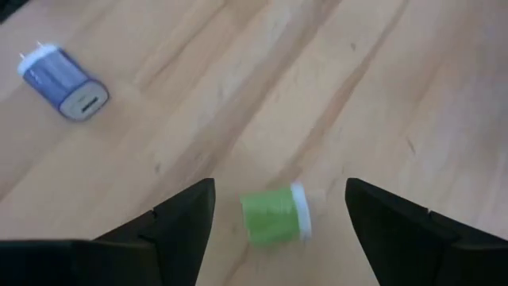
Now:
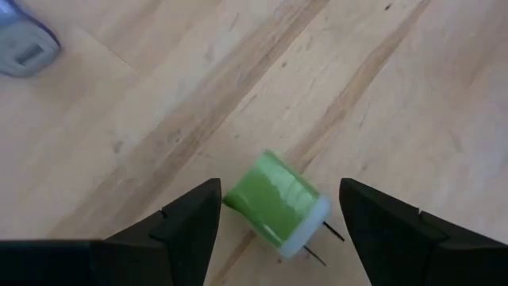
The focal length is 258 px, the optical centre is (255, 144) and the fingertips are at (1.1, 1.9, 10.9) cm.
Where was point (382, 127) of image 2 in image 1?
[353, 139]
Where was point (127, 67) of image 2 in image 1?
[158, 107]
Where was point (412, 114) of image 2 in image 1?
[375, 127]
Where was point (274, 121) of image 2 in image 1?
[273, 141]
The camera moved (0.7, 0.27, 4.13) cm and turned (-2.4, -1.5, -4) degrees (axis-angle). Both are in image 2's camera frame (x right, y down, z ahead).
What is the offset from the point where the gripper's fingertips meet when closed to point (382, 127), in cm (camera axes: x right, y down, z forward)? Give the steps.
In image 1: (353, 139)
Lens distortion: small
Without the rotation = (353, 139) rotated by (2.4, 1.5, 4) degrees = (361, 135)
Parallax in x = 361 - 382 = -21 px
Pixels from centre = 361 - 255 = 106 px
Depth = (focal length * move right - pixels from centre * move ahead) / parallax = (258 * 0.7 - 106 * 4.13) / (-21) = (180.6 - 437.78) / (-21) = -257.18 / (-21) = 12.2 cm
Right of the camera = (x - centre x) * depth / focal length = (382 - 255) * 12.2 / 258 = 6.0 cm
Down from the camera = (y - centre y) * depth / focal length = (127 - 144) * 12.2 / 258 = -0.8 cm
Offset = (right, down, depth) - fingertips = (6.0, -0.8, 12.2) - (1.1, 1.9, 10.9) = (4.9, -2.7, 1.3) cm
Would closing now pinch that exact spot? no
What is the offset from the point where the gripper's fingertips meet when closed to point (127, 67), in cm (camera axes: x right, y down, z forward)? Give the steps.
In image 1: (158, 107)
Lens distortion: small
Without the rotation = (158, 107) rotated by (2.4, 1.5, 4) degrees = (168, 90)
Parallax in x = 168 - 127 = 41 px
Pixels from centre = 168 - 255 = -87 px
Depth = (focal length * move right - pixels from centre * move ahead) / parallax = (258 * 0.7 - (-87) * 4.13) / 41 = (180.6 - (-359.31)) / 41 = 539.91 / 41 = 13.2 cm
Right of the camera = (x - centre x) * depth / focal length = (127 - 255) * 13.2 / 258 = -6.5 cm
Down from the camera = (y - centre y) * depth / focal length = (67 - 144) * 13.2 / 258 = -3.9 cm
Offset = (right, down, depth) - fingertips = (-6.5, -3.9, 13.2) - (1.1, 1.9, 10.9) = (-7.6, -5.8, 2.3) cm
Would closing now pinch that exact spot? no
